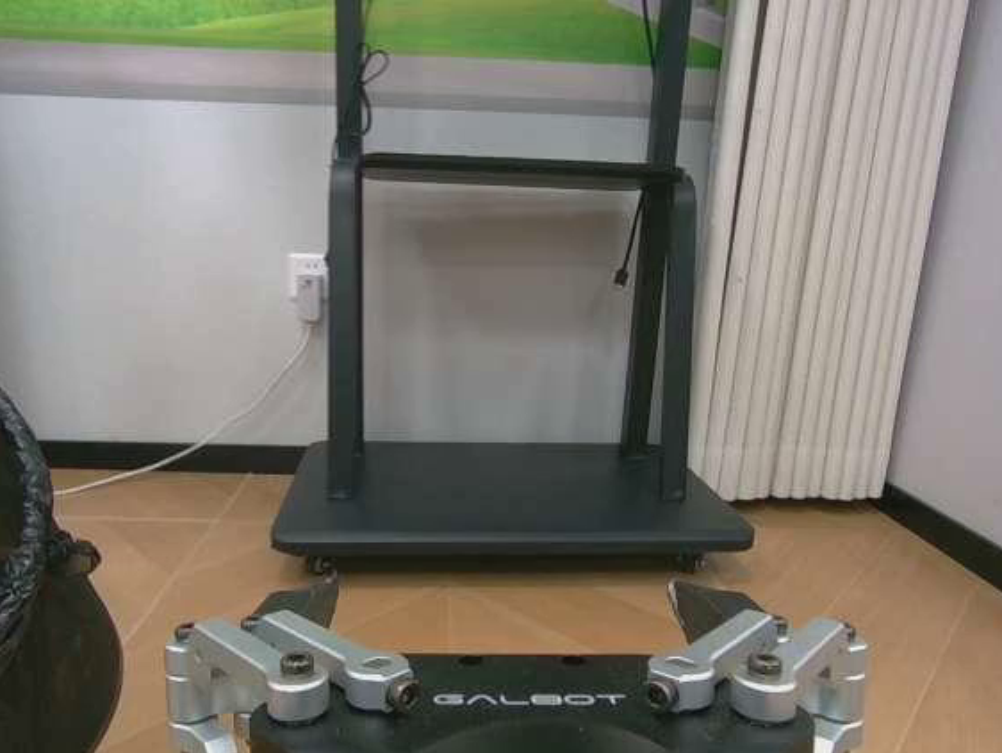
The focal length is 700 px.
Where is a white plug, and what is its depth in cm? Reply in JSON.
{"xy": [307, 266], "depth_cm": 128.2}
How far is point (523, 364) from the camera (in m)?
1.354
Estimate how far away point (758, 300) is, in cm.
118.1
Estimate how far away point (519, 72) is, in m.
1.208
